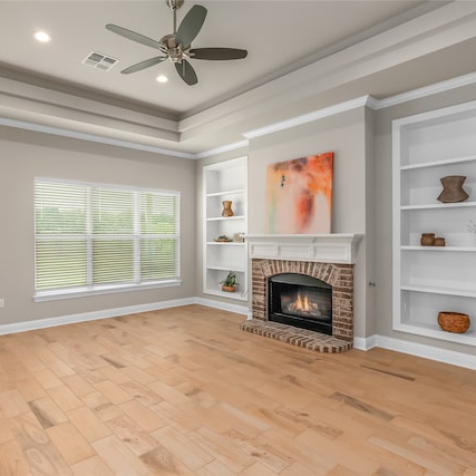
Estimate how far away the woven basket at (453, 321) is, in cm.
372.9
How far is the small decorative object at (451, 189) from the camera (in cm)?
374.4
